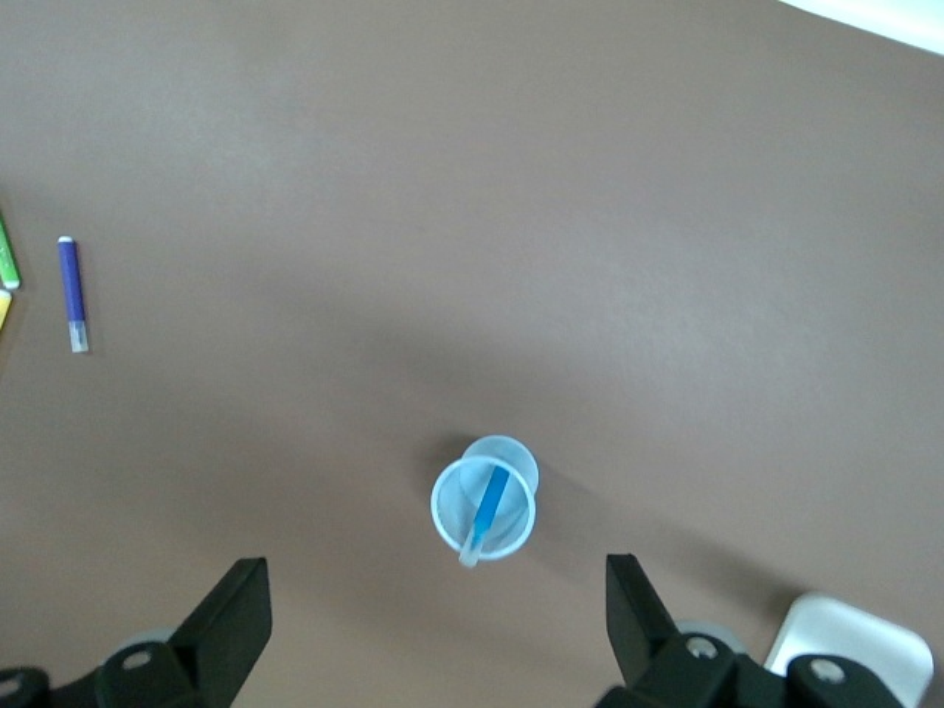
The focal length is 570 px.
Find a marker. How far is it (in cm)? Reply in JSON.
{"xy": [67, 244], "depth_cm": 64.6}
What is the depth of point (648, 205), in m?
0.54
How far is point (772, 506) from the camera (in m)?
0.53
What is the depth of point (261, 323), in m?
0.62
